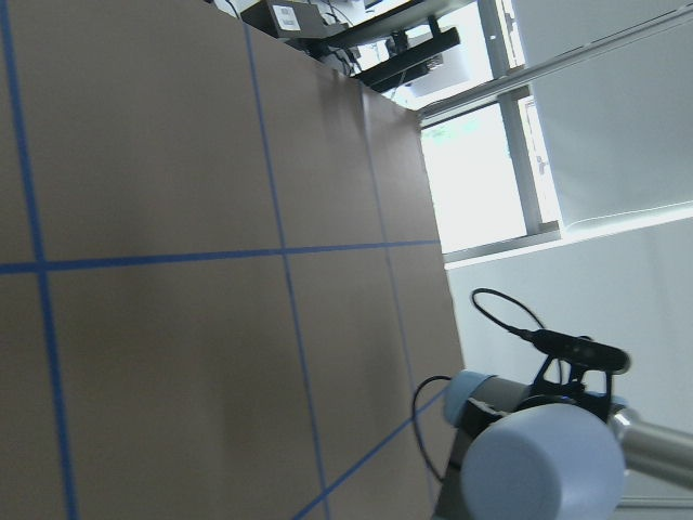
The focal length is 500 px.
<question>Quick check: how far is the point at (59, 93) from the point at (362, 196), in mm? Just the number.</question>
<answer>616</answer>
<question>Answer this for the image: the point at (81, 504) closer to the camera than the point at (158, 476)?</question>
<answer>yes</answer>
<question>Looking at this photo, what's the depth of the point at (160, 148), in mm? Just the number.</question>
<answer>629</answer>
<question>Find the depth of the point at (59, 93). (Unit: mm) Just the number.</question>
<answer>529</answer>
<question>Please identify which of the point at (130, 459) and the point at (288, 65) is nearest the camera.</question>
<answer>point at (130, 459)</answer>
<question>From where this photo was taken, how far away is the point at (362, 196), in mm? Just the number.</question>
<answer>1044</answer>
